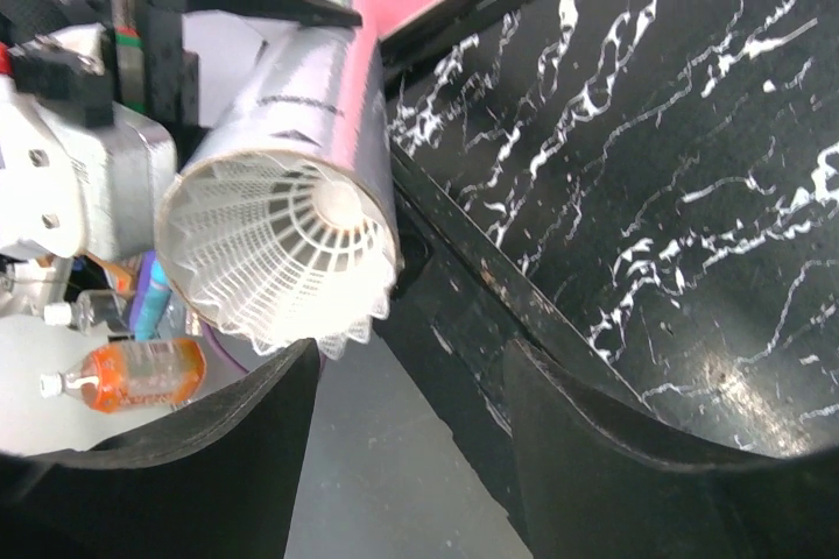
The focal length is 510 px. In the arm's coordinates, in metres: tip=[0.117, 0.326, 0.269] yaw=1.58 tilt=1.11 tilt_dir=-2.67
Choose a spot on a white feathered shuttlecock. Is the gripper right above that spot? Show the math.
White feathered shuttlecock: pixel (282, 250)
Where the gripper would land: (670, 333)
Error right in the picture ≈ -0.035 m
Error up in the picture ≈ 0.031 m
Picture right, in the arm's axes = (cos(yaw), sin(yaw)) = (cos(1.58), sin(1.58)) = (-0.009, 1.000)
Picture up, in the arm's axes = (-sin(yaw), cos(yaw)) = (-1.000, -0.009)
Move = error right × picture right + error up × picture up = -0.035 × (-0.009, 1.000) + 0.031 × (-1.000, -0.009) = (-0.031, -0.035) m
Target = tip + move = (0.117, 0.326) + (-0.031, -0.035) = (0.086, 0.291) m
Distance to move = √((-0.031)² + (-0.035)²) = 0.047 m
Lined up (within 0.02 m)? 0.047 ≥ 0.02, so no
